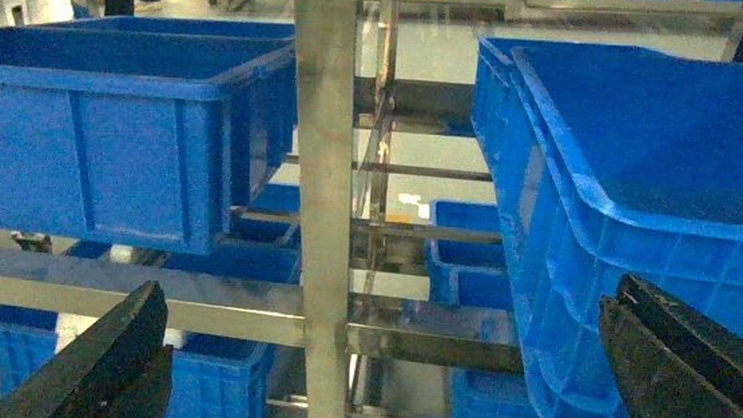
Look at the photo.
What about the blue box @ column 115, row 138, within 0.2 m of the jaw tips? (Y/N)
N
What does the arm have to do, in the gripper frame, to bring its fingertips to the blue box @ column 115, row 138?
left: 0.211 m, then down: 0.155 m, then forward: 0.355 m
